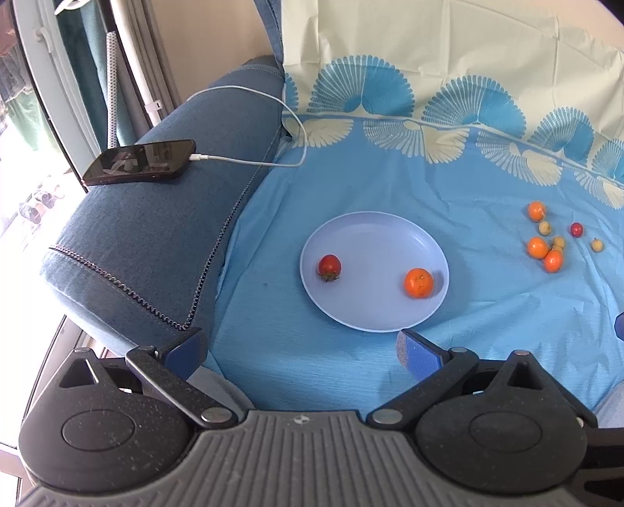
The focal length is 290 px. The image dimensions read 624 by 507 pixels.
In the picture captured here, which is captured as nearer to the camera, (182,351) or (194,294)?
(182,351)

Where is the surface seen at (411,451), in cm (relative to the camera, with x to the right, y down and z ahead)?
(2.2, 3.9, 4.7)

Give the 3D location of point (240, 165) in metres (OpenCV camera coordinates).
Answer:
(-0.101, -0.151, 0.435)

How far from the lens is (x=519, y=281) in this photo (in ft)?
1.13

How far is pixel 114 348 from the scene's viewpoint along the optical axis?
0.30 meters

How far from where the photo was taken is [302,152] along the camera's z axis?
58.7cm

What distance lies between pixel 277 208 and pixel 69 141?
87.3 cm

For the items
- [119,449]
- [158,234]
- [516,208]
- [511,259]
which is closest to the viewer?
[119,449]

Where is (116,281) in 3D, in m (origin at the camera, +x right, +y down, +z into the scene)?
(-0.179, 0.020, 0.236)

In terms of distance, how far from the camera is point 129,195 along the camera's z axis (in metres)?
0.29

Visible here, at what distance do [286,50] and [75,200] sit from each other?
3.016 ft

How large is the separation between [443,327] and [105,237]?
15.25 inches

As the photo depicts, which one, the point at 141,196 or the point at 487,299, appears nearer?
the point at 141,196

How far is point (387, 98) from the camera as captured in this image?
1.936ft

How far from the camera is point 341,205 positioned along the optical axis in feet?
1.53

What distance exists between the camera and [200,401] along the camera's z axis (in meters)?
0.07

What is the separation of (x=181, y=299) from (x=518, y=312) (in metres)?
0.42

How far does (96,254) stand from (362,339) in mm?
300

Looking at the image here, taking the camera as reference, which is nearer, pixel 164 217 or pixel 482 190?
pixel 164 217

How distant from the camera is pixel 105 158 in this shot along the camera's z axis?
12.63 inches

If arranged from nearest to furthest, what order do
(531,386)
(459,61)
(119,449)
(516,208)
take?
1. (119,449)
2. (531,386)
3. (516,208)
4. (459,61)

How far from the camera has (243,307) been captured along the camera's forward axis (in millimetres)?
362
